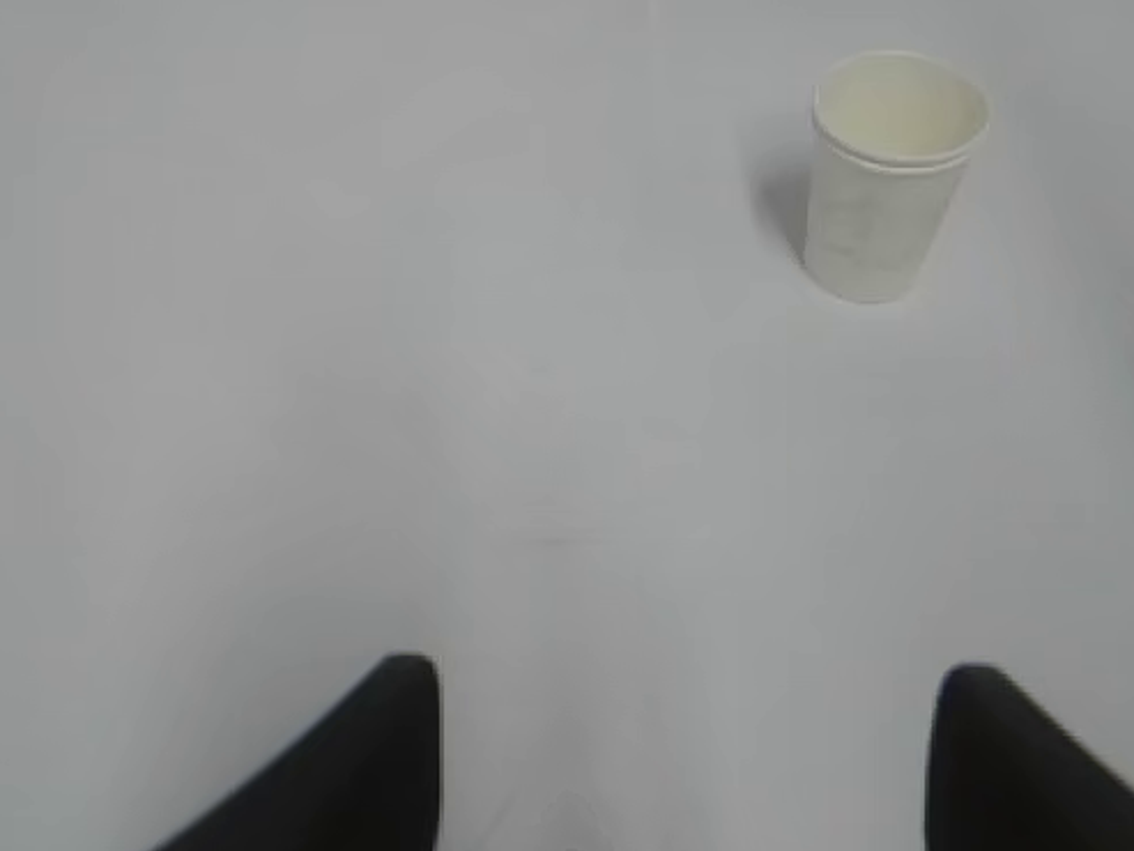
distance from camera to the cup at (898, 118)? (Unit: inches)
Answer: 18.9 in.
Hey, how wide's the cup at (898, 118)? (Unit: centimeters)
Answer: 5.5 cm.
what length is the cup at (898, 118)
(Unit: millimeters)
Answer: 100 mm.
